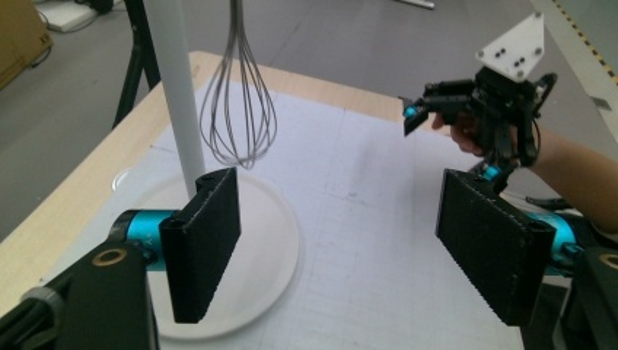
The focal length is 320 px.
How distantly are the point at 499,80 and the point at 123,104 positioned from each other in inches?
50.62

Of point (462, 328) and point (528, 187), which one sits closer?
point (462, 328)

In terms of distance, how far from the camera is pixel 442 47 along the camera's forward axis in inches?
89.65

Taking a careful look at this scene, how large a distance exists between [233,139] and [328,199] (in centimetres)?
17.1

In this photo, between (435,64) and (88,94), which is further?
(435,64)

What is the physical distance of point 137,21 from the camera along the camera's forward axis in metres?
1.147

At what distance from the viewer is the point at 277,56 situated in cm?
187.5

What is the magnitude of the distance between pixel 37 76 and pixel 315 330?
182.8cm

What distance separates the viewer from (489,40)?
2.501 metres

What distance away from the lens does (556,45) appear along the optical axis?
2.637 m

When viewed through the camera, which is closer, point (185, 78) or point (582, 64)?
point (185, 78)

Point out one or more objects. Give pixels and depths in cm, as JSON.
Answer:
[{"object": "whisk", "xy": [241, 110], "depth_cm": 52.1}]

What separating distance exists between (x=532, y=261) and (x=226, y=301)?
0.294 meters

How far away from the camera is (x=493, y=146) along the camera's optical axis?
1.102 feet

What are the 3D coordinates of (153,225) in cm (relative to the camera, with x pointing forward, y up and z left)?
(7.6, -1.2, 3.7)

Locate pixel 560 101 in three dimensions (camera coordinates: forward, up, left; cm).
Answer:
(199.9, 46.7, -161.7)

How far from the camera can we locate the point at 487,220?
8.0 cm

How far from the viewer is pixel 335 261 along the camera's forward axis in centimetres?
36.7
